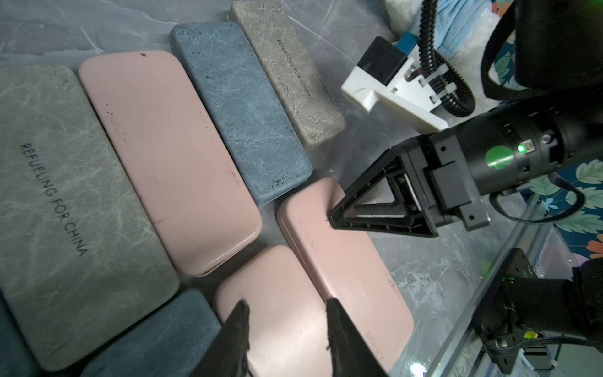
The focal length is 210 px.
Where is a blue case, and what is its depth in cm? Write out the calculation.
Location: (212, 49)
Opposite edges: (198, 23), (289, 190)
Apparent size = √((289 - 198)² + (190 - 23)²) = 190 px
Real size ≈ 16.1 cm
Distance = focal length × real size / apparent size = 210 × 16.1 / 190 = 17.8 cm
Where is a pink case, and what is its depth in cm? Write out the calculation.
Location: (181, 169)
Opposite edges: (120, 53), (227, 259)
Apparent size = √((227 - 120)² + (259 - 53)²) = 232 px
Real size ≈ 16.2 cm
Distance = focal length × real size / apparent size = 210 × 16.2 / 232 = 14.7 cm
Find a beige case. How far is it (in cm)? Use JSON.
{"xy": [287, 309], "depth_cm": 15.5}
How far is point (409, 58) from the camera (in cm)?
16.0
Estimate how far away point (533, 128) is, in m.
0.133
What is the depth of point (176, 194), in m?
0.146
